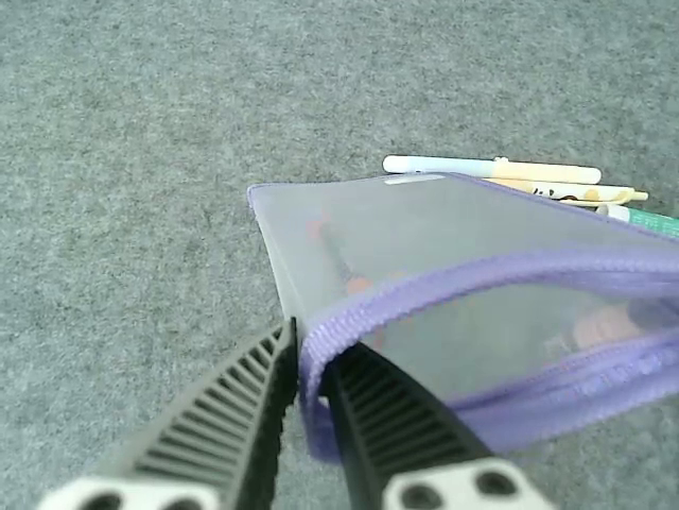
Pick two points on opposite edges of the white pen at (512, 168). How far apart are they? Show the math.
True size ≈ 14.1 cm
Edge pixels: (383, 161), (600, 174)
Apparent size = √((600 - 383)² + (174 - 161)²) = 217 px
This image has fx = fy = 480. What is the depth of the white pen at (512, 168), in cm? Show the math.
Depth = focal length · true size / apparent size = 480 · 14.1 / 217 = 31.2 cm
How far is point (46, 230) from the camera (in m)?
0.293
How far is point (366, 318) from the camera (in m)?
0.103
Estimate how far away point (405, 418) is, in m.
0.090
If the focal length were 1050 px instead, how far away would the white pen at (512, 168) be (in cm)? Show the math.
Depth = focal length · true size / apparent size = 1050 · 14.1 / 217 = 68.2 cm
